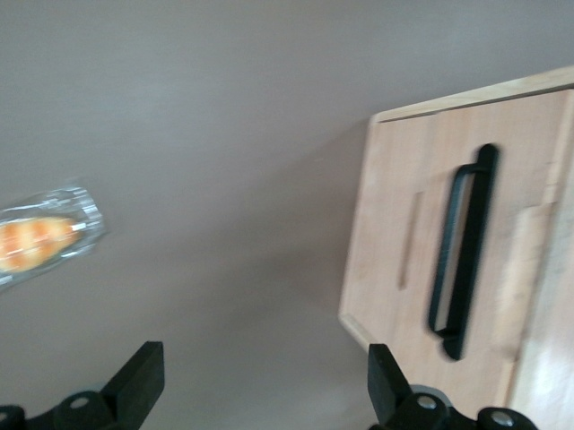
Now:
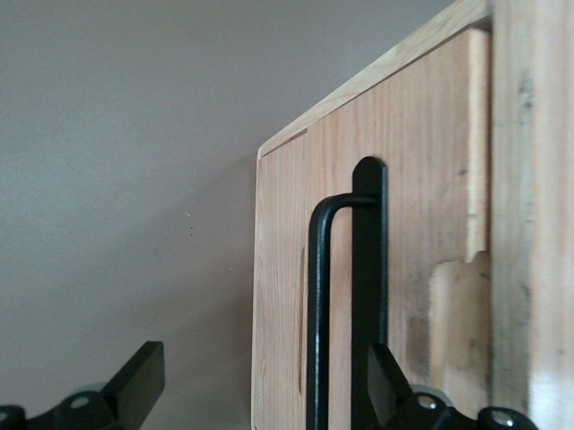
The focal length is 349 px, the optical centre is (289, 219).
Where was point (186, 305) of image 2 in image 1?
[308, 223]
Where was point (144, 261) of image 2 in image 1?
[286, 188]
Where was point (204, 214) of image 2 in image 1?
[328, 160]
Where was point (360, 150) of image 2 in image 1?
[484, 137]
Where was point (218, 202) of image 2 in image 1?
[339, 153]
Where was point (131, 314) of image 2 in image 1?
[274, 224]
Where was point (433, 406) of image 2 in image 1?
on the gripper
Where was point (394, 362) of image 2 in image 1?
on the gripper
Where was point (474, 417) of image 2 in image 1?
on the gripper
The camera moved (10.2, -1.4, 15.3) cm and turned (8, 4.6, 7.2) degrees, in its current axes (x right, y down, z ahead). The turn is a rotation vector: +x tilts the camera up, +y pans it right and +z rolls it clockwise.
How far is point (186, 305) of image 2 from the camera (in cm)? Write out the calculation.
Match in image 1: (308, 223)
Lens distortion: small
With the camera's turn undone = (308, 223) rotated by (-8, -4.6, -7.2) degrees = (283, 271)
Shift in x = 283 − 186 = 97 px
Pixels from centre = 283 − 289 = -6 px
Depth = (focal length × move right − pixels from centre × move ahead) / shift = (349 × 10.2 − (-6) × 15.3) / 97 = (3559.8 − (-91.8)) / 97 = 3651.6 / 97 = 37.6 cm
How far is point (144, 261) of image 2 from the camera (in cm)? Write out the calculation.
Match in image 1: (286, 188)
Lens distortion: small
With the camera's turn undone = (286, 188) rotated by (-8, -4.6, -7.2) degrees = (257, 239)
Shift in x = 257 − 144 = 113 px
Pixels from centre = 257 − 289 = -32 px
Depth = (focal length × move right − pixels from centre × move ahead) / shift = (349 × 10.2 − (-32) × 15.3) / 113 = (3559.8 − (-489.6)) / 113 = 4049.4 / 113 = 35.8 cm
